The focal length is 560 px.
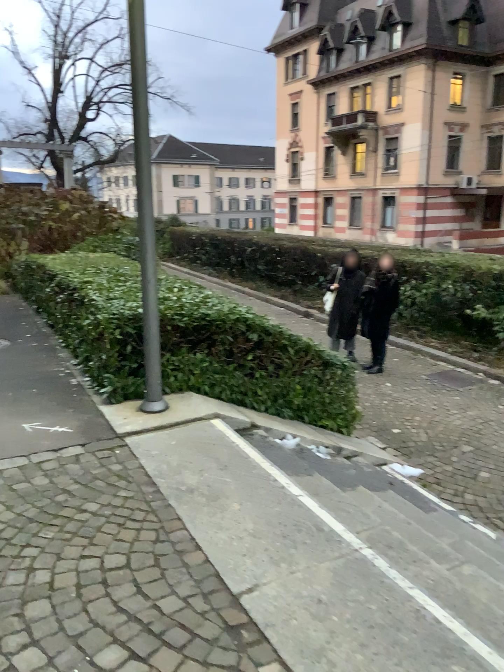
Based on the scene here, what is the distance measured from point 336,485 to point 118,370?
1995 mm

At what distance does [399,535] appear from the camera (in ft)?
9.36

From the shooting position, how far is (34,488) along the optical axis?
303 cm

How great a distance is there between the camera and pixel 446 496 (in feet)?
15.0

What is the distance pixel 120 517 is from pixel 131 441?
91 centimetres

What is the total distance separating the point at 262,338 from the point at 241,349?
0.67ft

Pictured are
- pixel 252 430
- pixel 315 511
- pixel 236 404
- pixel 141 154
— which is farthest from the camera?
pixel 236 404

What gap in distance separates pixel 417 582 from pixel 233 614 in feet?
2.58

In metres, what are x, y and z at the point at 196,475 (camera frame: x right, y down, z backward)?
(-0.31, 0.84, -3.21)

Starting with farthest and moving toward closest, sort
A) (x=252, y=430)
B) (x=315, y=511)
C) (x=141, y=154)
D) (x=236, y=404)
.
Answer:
(x=236, y=404)
(x=252, y=430)
(x=141, y=154)
(x=315, y=511)

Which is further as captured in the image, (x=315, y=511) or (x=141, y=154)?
(x=141, y=154)

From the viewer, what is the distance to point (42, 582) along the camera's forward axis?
2.30 m

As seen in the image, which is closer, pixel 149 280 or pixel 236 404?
pixel 149 280

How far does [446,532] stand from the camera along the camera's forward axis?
3.34m

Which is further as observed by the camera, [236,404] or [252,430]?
[236,404]

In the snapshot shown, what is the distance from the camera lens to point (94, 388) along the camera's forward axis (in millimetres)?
4422

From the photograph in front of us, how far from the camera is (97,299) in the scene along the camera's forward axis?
4.68 m

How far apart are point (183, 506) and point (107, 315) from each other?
2.01 m

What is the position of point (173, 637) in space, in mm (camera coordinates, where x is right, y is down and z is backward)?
(-283, 1126, -2031)

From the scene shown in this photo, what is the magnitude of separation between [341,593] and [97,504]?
52.3 inches

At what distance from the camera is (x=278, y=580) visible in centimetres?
235

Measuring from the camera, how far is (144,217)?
3.73 m

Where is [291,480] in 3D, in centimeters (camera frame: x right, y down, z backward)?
(24, 88, -325)
